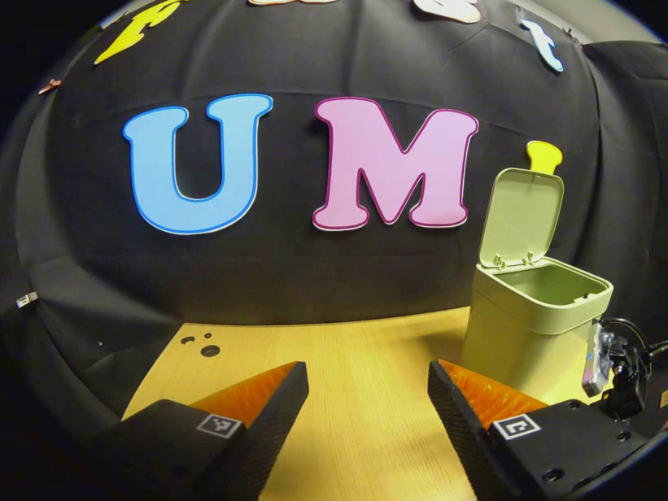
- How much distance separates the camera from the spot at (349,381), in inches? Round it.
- Its depth is about 18 inches.
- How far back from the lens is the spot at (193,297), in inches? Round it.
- Approximately 23 inches.
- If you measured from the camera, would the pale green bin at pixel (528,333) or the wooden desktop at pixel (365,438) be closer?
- It looks like the pale green bin is nearer.
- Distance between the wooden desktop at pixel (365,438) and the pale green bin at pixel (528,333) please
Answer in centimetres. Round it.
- Roughly 31 centimetres in a straight line.
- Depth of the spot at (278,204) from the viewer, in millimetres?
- Somewhere near 477 millimetres.
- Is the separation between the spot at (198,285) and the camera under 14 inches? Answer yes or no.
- no
